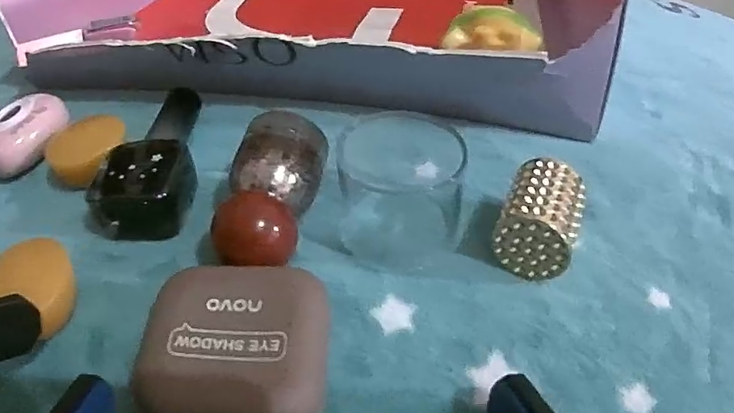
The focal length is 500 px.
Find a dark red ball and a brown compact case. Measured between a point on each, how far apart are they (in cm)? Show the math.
Dark red ball: at (255, 230), depth ≈ 14.0 cm
Brown compact case: at (232, 354), depth ≈ 11.6 cm
Offset in the image plane ≈ 3.0 cm
Depth offset = 14.0 − 11.6 = 2.4 cm
Distance = √(offset in the image plane² + depth offset²) = √(3.0² + 2.4²) = 3.8 cm
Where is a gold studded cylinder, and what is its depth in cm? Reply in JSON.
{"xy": [538, 226], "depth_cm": 12.7}
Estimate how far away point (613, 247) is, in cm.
14.3
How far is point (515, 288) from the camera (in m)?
0.139
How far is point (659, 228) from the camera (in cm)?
14.5
